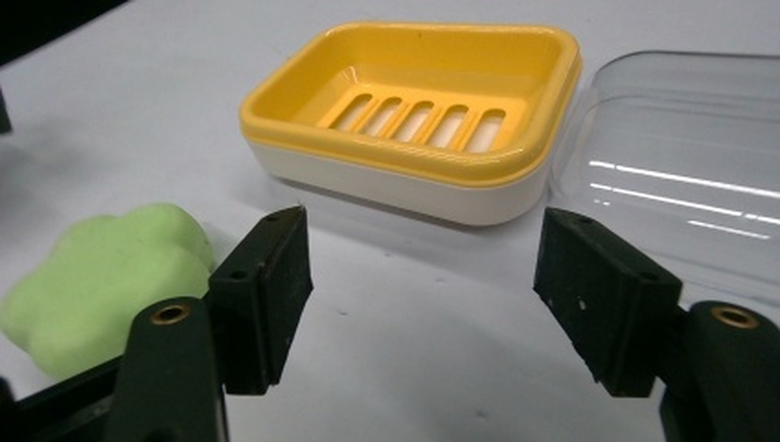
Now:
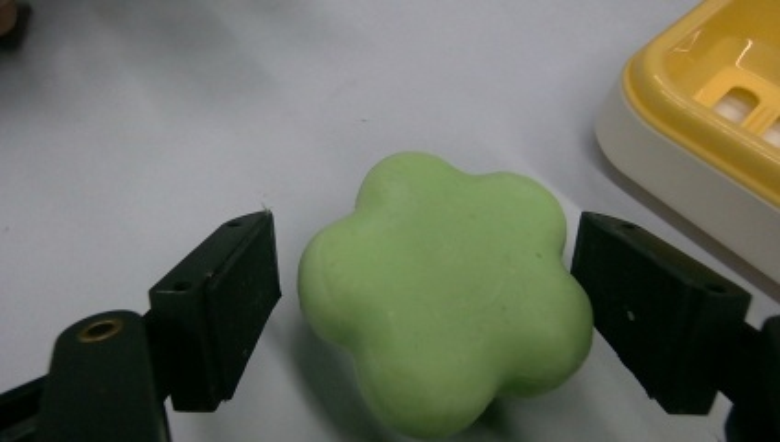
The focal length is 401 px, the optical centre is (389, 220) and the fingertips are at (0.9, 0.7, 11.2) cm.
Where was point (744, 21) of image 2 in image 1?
[339, 59]
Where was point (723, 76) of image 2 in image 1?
[349, 92]
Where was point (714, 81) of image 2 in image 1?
[343, 98]
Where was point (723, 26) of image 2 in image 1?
[312, 71]
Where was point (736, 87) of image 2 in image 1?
[358, 95]
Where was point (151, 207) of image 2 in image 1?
out of view
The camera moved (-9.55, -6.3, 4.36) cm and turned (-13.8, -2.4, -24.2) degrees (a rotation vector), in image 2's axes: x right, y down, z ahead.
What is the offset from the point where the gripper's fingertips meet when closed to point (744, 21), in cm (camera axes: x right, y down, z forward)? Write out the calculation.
In image 1: (339, 59)
Lens distortion: small
Corrected for the turn = (339, 59) rotated by (13.8, 2.4, 24.2) degrees = (452, -69)
Shift in x = 452 - 744 = -292 px
Pixels from centre = 452 - 389 = 63 px
Depth = (focal length × move right - pixels from centre × move ahead) / shift = (401 × (-9.55) - 63 × 4.36) / (-292) = (-3829.55 - 274.68) / (-292) = -4104.23 / (-292) = 14.1 cm
Right of the camera = (x - centre x) × depth / focal length = (744 - 389) × 14.1 / 401 = 12.5 cm
Down from the camera = (y - centre y) × depth / focal length = (21 - 220) × 14.1 / 401 = -7.0 cm
From the fingertips = (right, down, depth) - fingertips = (12.5, -7.0, 14.1) - (0.9, 0.7, 11.2) = (11.6, -7.7, 2.9) cm
Between the fingers? no
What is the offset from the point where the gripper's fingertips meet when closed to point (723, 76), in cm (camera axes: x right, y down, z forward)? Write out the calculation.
In image 1: (349, 92)
Lens distortion: small
Corrected for the turn = (349, 92) rotated by (13.8, 2.4, 24.2) degrees = (446, -25)
Shift in x = 446 - 723 = -277 px
Pixels from centre = 446 - 389 = 57 px
Depth = (focal length × move right - pixels from centre × move ahead) / shift = (401 × (-9.55) - 57 × 4.36) / (-277) = (-3829.55 - 248.52) / (-277) = -4078.07 / (-277) = 14.7 cm
Right of the camera ≈ 12.4 cm
Down from the camera ≈ -5.3 cm
From the fingertips = (right, down, depth) - fingertips = (12.4, -5.3, 14.7) - (0.9, 0.7, 11.2) = (11.5, -6.0, 3.5) cm
Between the fingers? no
